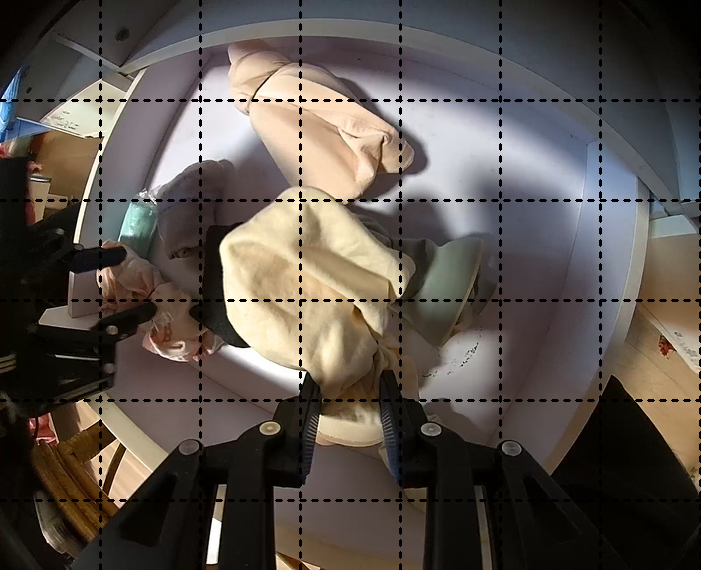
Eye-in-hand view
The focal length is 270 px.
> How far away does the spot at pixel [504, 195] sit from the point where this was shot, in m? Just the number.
0.177
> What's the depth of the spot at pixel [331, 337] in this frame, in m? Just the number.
0.096
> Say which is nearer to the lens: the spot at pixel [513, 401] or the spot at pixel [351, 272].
spot at pixel [351, 272]
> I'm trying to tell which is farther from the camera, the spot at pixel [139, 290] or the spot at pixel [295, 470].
spot at pixel [139, 290]
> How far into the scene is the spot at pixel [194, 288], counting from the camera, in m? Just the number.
0.229
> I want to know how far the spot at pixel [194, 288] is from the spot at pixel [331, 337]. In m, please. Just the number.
0.195
